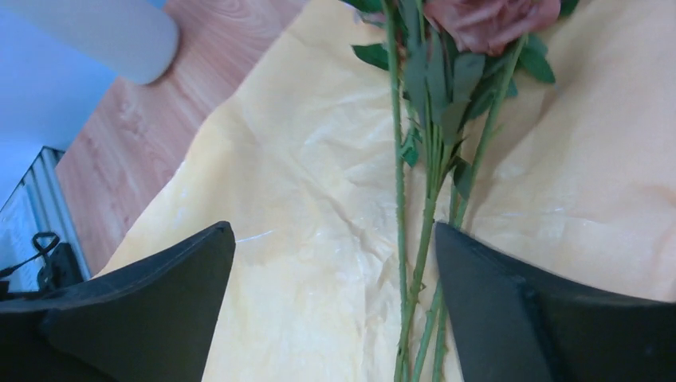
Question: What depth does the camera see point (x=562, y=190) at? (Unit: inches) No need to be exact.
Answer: 8in.

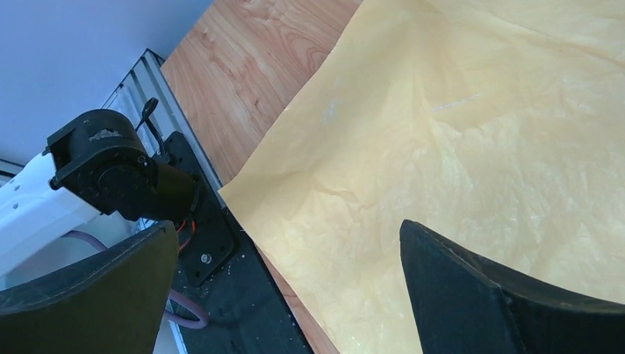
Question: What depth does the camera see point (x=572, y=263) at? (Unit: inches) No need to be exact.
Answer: 9in.

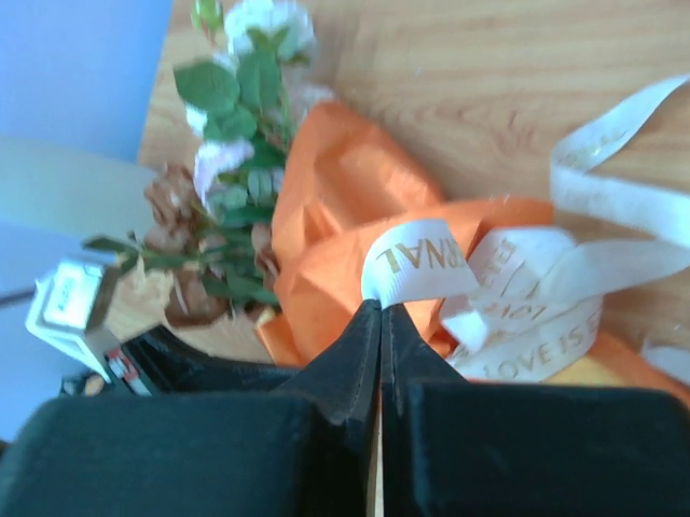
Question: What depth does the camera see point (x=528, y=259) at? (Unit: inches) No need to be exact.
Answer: 8in.

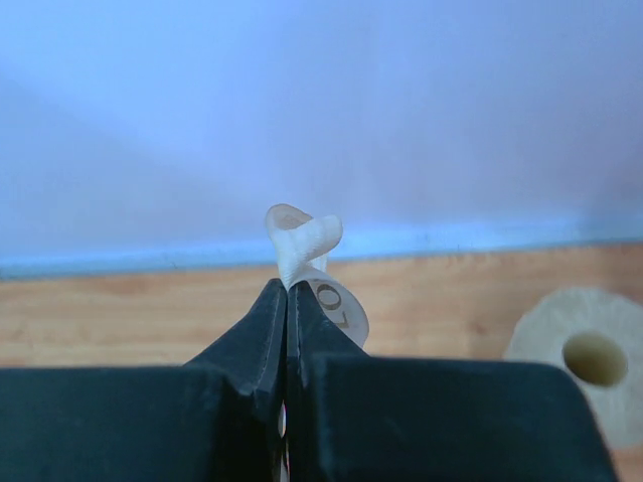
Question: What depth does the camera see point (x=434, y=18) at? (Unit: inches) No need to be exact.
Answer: 12in.

